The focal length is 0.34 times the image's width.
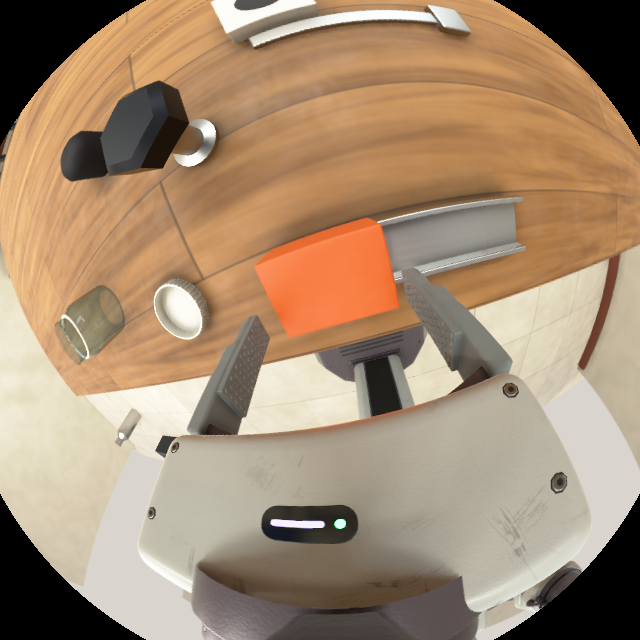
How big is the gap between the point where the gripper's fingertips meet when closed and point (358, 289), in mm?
23

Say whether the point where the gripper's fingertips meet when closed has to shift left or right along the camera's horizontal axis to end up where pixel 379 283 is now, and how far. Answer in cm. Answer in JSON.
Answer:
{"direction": "right", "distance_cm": 3.4}

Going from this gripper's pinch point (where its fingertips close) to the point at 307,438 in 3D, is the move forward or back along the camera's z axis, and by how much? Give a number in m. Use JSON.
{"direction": "back", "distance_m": 0.100}

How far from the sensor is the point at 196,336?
0.870ft

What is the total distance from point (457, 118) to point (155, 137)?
253 mm

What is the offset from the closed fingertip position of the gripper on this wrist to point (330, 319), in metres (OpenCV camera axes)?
(0.000, 0.009, 0.017)

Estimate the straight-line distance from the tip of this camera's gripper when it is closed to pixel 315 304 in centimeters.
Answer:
1.6

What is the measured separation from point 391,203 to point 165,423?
296.6cm

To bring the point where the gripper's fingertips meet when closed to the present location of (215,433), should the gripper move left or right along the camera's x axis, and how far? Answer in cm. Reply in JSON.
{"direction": "left", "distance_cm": 4.9}

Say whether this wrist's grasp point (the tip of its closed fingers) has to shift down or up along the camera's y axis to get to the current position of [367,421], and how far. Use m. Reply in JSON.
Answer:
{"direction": "down", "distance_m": 0.032}

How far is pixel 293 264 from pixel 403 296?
13.5cm

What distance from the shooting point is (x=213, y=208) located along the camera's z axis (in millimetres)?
182

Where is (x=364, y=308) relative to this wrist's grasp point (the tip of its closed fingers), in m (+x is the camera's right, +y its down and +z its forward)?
(0.025, 0.001, 0.011)

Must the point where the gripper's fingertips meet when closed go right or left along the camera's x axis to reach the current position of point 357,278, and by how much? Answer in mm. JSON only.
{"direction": "right", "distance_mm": 18}

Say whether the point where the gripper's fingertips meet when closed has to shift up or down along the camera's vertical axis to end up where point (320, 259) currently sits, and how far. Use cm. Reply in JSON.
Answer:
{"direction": "up", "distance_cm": 3.0}

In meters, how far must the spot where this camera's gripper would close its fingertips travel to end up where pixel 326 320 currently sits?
0.020

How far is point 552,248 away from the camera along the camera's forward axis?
167 mm

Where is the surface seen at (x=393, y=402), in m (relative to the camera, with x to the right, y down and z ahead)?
(0.253, 0.284, 0.690)

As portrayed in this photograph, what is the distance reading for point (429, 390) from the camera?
4.581 feet

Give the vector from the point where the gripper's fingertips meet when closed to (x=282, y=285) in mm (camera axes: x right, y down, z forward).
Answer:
(-34, -15, 5)
